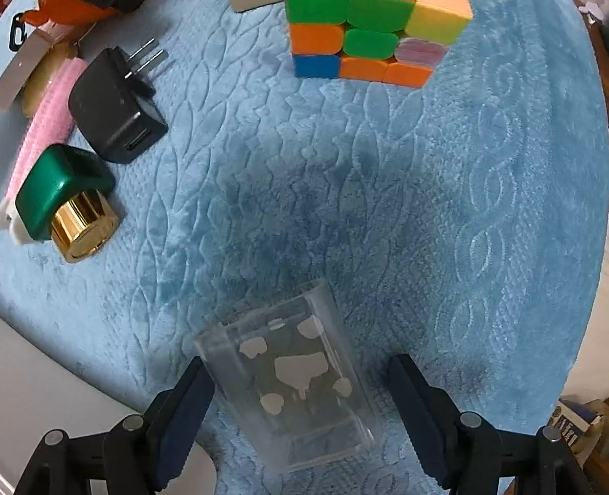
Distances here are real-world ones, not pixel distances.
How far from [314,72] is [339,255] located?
70 mm

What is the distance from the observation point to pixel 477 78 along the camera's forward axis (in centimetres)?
10.0

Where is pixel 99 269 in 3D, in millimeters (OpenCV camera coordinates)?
(-92, 7, 113)

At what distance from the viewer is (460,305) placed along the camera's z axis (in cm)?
10.2

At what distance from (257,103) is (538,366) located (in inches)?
6.48

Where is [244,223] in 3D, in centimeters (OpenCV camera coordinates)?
(-2.2, -0.9, 10.8)

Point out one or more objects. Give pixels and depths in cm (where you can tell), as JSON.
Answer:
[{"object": "quilted blue mat", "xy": [396, 190], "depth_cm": 10.4}, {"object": "clear plastic box", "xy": [298, 380]}]

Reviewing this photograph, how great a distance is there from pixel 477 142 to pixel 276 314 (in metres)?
0.103

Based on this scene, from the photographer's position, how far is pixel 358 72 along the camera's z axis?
9.8 cm

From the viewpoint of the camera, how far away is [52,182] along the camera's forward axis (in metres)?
0.081

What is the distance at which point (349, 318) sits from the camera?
10.5cm

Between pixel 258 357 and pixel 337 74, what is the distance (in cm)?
11.1

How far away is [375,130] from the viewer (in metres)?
0.104

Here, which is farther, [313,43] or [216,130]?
[216,130]

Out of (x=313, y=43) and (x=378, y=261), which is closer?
(x=313, y=43)

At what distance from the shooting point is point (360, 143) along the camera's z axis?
105 mm

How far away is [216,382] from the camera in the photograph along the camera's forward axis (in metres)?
0.105
